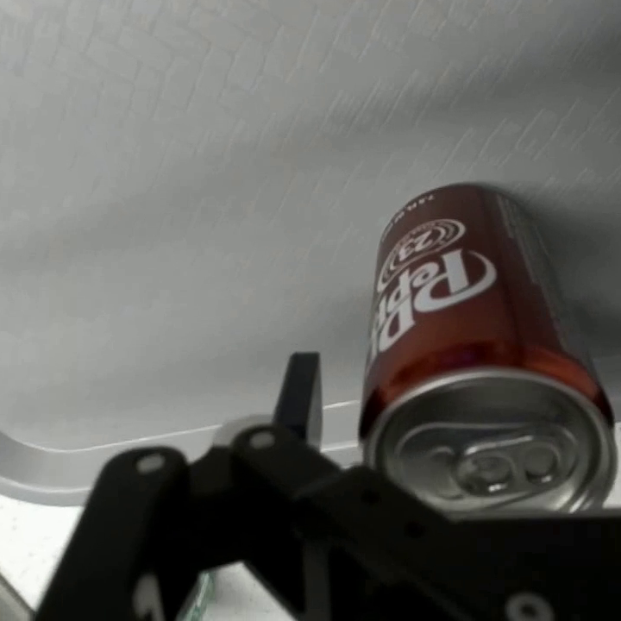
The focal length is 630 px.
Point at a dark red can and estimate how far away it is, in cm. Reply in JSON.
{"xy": [487, 412], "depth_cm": 13.0}
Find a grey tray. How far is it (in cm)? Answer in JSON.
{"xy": [119, 171], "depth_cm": 21.5}
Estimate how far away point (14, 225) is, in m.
0.229
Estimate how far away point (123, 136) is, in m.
0.209
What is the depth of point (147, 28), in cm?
19.1
